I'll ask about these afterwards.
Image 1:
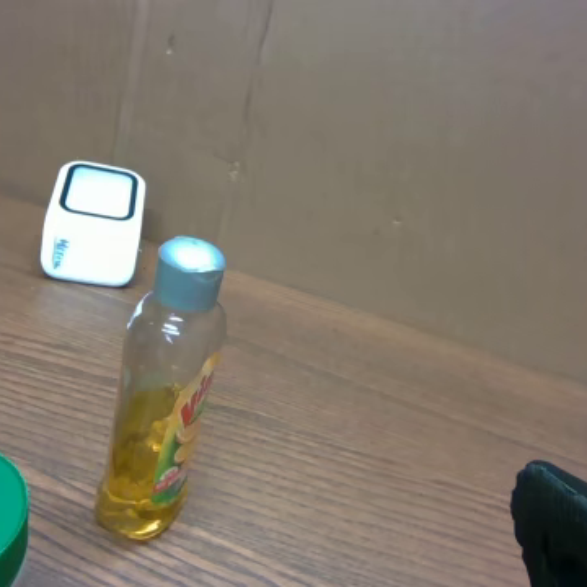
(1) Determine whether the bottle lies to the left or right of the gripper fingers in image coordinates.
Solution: Left.
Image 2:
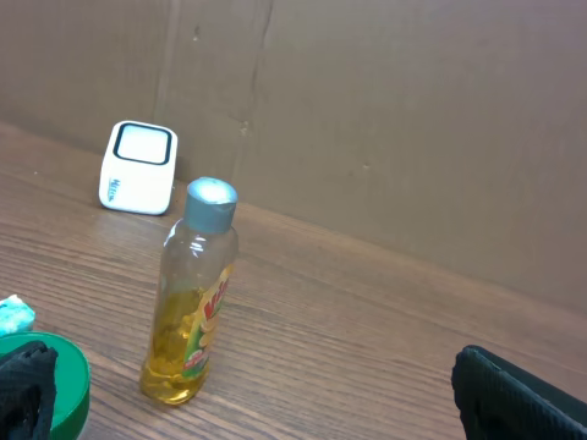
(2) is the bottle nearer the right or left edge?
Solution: Left.
